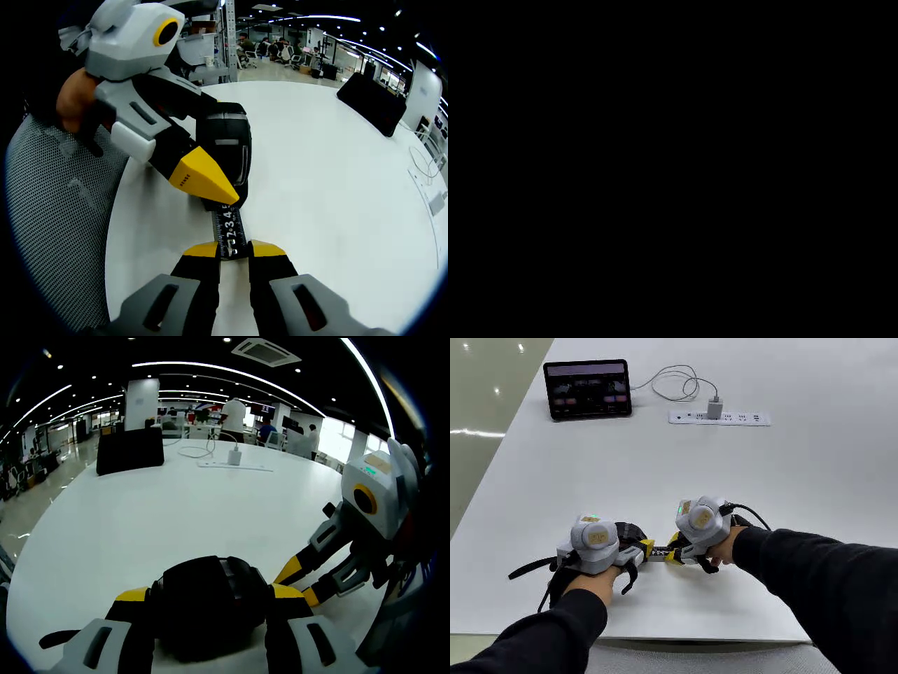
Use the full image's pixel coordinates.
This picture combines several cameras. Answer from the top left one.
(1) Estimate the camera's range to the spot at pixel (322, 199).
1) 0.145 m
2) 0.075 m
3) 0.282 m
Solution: 1
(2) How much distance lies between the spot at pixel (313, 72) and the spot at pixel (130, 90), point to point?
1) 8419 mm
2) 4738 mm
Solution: 2
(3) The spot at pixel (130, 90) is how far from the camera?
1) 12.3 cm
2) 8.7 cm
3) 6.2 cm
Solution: 2
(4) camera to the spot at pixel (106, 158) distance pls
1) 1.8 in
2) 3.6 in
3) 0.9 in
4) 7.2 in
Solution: 4
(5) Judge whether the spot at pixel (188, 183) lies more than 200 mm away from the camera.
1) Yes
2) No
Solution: 2
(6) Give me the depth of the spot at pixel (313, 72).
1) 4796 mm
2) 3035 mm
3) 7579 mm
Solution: 2
